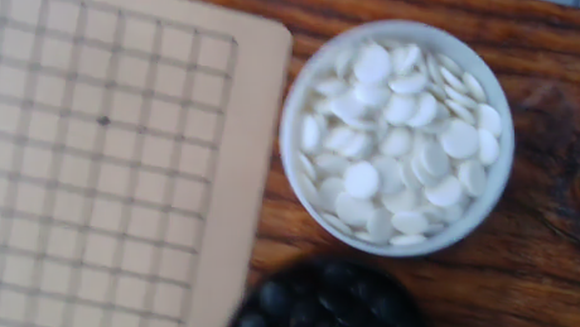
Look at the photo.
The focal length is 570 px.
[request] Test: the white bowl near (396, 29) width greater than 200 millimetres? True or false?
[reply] False
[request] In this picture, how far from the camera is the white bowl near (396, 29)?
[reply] 0.319 metres
